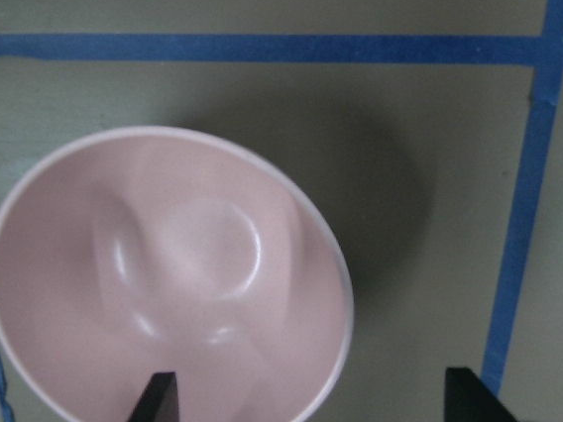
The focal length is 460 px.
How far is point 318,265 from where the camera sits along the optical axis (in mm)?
182

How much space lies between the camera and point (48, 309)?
0.175m

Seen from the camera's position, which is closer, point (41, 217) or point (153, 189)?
point (41, 217)

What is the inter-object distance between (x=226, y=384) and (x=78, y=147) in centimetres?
11.5

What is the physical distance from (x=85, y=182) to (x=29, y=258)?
34 mm

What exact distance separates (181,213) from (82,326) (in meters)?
0.062

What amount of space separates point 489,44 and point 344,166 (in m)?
0.071

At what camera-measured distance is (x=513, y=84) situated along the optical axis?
181 millimetres

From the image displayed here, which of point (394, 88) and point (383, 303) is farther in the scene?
point (383, 303)

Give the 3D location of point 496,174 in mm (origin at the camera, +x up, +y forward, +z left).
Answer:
(15, 192, -89)

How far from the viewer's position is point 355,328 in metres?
0.219

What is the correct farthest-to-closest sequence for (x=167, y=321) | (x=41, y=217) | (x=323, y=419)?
(x=323, y=419) → (x=167, y=321) → (x=41, y=217)

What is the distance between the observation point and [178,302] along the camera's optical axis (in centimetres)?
21.7

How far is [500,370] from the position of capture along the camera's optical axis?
0.726ft

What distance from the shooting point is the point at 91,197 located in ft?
0.588

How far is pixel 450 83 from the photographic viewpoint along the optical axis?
182 millimetres

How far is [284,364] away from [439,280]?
79mm

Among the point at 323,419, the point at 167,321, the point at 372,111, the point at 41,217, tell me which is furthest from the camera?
the point at 323,419

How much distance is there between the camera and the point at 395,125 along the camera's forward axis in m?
0.188

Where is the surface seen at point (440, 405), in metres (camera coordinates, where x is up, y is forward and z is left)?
(-0.097, 0.230, -0.080)

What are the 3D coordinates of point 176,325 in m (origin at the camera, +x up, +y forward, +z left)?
(-0.054, 0.214, 0.049)

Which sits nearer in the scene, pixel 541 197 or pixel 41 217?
pixel 41 217

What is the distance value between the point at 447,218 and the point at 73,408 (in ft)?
0.547
